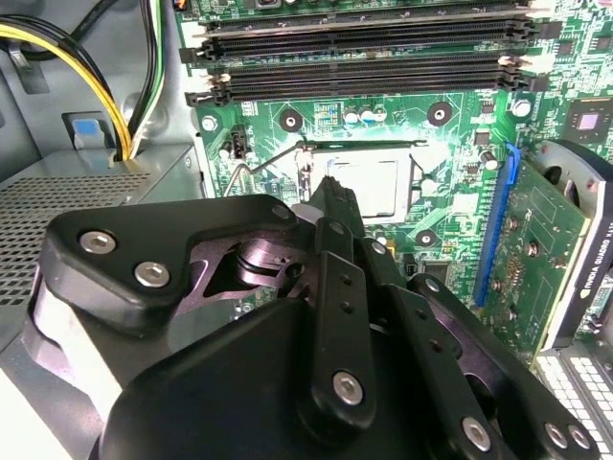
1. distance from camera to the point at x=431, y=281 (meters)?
0.123 m
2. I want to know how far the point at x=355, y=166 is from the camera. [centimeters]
19.6 cm
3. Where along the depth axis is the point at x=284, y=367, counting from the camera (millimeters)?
71 mm
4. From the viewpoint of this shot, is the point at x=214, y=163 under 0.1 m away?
no
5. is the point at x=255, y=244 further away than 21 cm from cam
no
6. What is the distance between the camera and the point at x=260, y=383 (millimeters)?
66 mm
